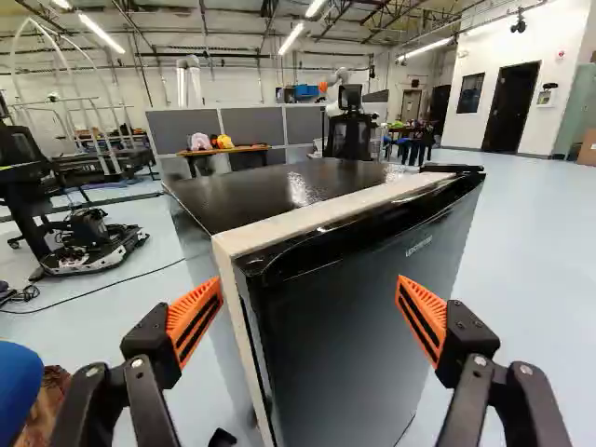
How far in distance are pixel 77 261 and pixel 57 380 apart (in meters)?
1.308

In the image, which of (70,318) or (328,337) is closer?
(328,337)

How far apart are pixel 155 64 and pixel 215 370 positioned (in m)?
6.806

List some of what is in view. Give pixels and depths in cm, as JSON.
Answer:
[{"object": "fridge", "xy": [349, 326], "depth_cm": 24.3}]

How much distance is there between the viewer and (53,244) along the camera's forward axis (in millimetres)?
1722

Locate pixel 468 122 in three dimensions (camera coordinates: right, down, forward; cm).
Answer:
(438.0, -294.9, 597.5)

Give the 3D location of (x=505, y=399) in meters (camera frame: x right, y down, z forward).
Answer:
(0.095, 0.081, 0.103)

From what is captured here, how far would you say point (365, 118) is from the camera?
6.005 feet

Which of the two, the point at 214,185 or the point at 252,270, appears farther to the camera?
the point at 214,185

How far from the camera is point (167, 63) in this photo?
511.0 centimetres

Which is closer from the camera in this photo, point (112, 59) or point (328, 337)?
point (328, 337)

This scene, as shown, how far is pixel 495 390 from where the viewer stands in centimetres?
10.2

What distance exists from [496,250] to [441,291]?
1.657 m

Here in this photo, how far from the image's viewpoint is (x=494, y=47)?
5056 mm

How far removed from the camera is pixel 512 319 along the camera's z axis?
1068 millimetres

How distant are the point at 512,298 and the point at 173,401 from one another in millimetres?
1672

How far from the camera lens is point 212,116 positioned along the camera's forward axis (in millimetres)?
2661

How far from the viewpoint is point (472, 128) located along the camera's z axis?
5930mm
